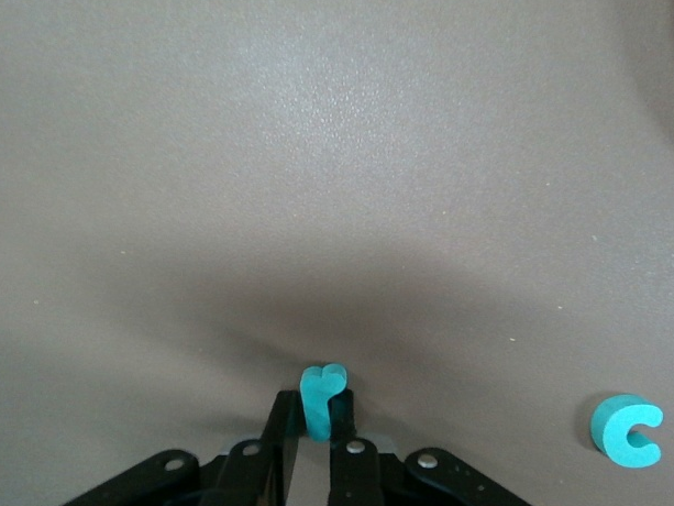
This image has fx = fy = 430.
- Does the spot at (645,13) lie farther from the camera than the spot at (113,466)? True or false?
= False.
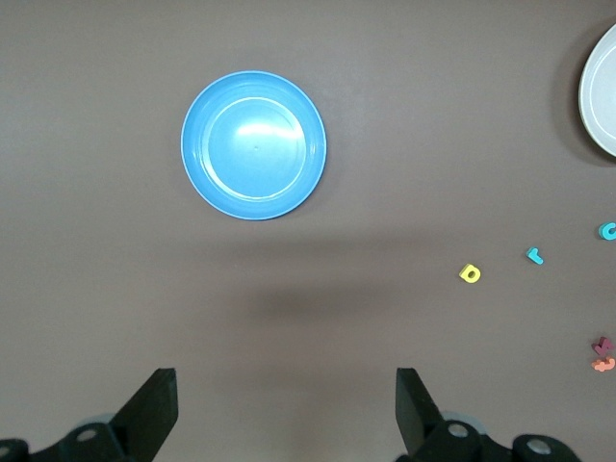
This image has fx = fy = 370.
- Does the spot at (558,284) lie farther from the camera than the spot at (415,398)? True or false?
= True.
